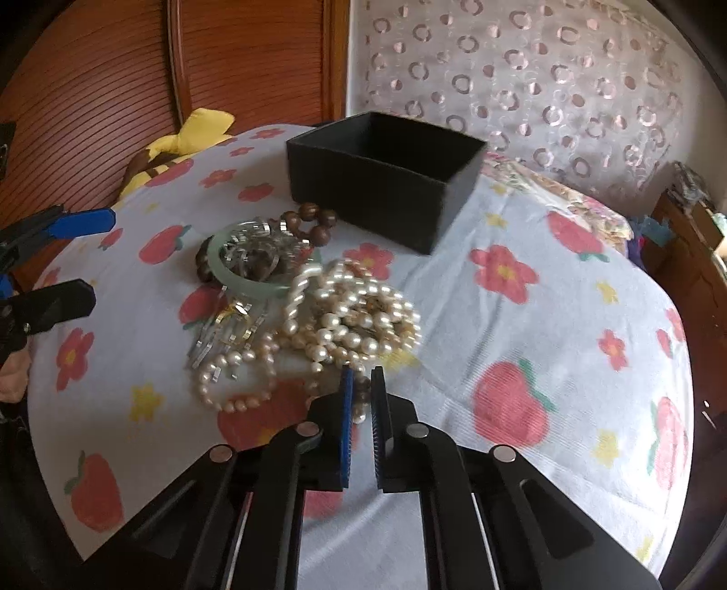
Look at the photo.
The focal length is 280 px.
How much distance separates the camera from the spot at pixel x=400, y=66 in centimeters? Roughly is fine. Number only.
144
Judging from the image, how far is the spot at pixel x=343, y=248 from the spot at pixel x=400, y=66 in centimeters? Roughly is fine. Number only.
211
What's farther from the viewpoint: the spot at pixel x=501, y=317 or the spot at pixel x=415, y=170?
spot at pixel x=415, y=170
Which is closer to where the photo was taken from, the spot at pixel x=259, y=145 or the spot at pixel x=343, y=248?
spot at pixel x=343, y=248
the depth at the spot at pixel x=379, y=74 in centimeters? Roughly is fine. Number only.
155
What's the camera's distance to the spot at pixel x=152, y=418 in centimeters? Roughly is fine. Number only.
11
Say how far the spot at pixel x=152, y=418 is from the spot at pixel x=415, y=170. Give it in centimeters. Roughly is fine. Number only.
30
